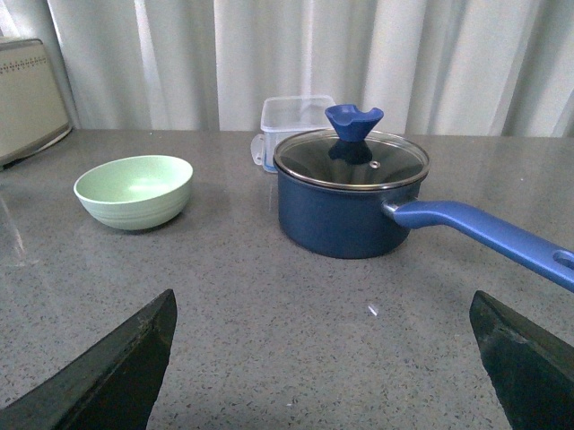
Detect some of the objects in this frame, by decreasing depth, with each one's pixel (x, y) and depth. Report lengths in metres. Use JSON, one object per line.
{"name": "clear plastic container", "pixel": [282, 117], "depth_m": 0.742}
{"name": "light green bowl", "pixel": [141, 192], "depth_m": 0.491}
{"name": "blue pot with lid", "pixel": [349, 190], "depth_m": 0.336}

